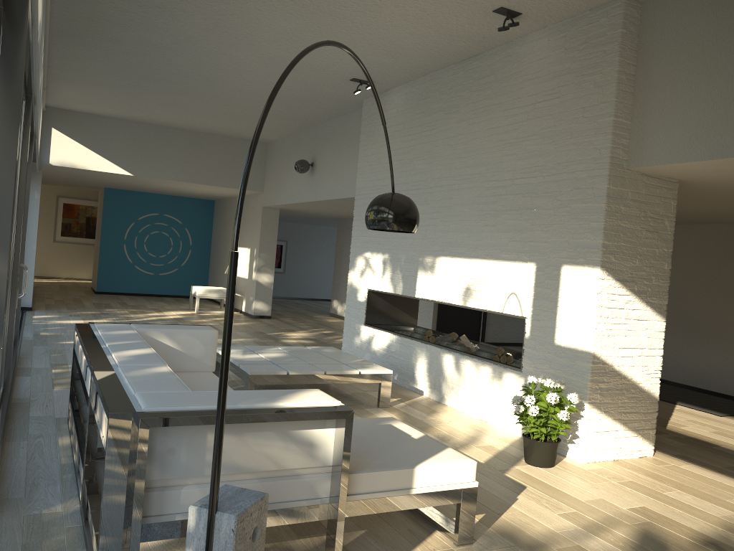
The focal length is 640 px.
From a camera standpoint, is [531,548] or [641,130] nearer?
[531,548]

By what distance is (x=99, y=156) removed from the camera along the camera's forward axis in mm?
9816

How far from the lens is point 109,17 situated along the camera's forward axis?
5.36 meters

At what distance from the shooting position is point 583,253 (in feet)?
14.0

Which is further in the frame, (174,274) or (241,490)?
(174,274)

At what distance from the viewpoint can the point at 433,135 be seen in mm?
6029

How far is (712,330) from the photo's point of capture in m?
7.24

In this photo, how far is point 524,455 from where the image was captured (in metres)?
4.09

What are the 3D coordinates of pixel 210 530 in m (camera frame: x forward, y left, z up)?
(1.77, 0.44, -0.73)

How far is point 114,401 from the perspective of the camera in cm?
223

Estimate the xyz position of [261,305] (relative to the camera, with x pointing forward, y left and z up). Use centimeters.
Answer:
(1114, 184, -66)

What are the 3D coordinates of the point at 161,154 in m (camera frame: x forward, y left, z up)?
(10.23, 3.31, 1.81)

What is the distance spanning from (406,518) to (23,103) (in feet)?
11.2

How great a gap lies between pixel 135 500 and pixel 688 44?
3.87 m

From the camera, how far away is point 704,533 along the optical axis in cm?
316

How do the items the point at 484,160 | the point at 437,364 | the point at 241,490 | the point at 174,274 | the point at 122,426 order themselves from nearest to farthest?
the point at 241,490, the point at 122,426, the point at 484,160, the point at 437,364, the point at 174,274

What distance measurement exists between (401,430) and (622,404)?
6.27ft

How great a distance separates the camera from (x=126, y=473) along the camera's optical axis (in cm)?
212

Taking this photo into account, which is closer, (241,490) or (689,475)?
(241,490)

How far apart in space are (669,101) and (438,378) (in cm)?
294

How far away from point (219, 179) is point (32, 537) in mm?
8616

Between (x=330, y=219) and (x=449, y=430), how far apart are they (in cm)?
880

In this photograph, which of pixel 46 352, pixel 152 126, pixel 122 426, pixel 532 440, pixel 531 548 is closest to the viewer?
pixel 122 426
